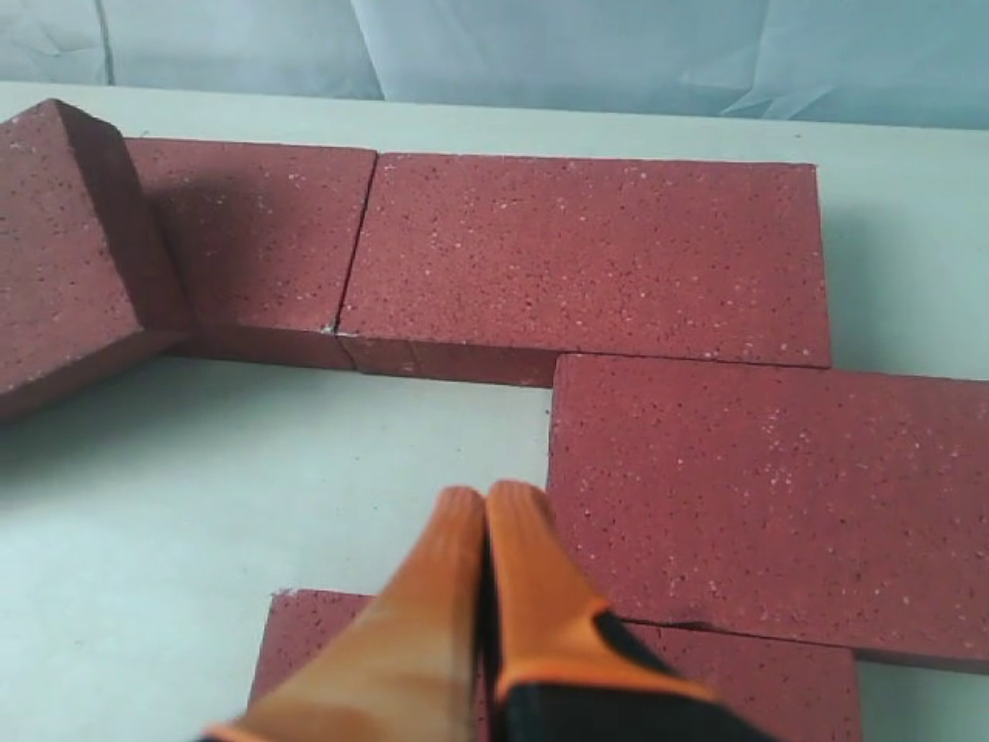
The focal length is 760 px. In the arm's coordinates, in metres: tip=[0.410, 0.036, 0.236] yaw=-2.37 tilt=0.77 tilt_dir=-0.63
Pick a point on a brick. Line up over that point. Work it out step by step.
Brick: at (90, 292)
Spot straight below the gripper: (558, 617)
Error right in the image ≈ -0.206 m
Error up in the image ≈ 0.134 m
Image right, in the arm's axes = (cos(yaw), sin(yaw)) = (cos(-2.37), sin(-2.37)) = (-0.717, -0.697)
Image up, in the arm's axes = (-sin(yaw), cos(yaw)) = (0.697, -0.717)
Move = error right × image right + error up × image up = -0.206 × (-0.717, -0.697) + 0.134 × (0.697, -0.717) = (0.241, 0.048) m
New position = tip + move = (0.410, 0.036) + (0.241, 0.048) = (0.651, 0.084) m
Distance to move = √(0.241² + 0.048²) = 0.246 m
Lined up to begin with (within 0.02 m)? 0.246 ≥ 0.02, so no
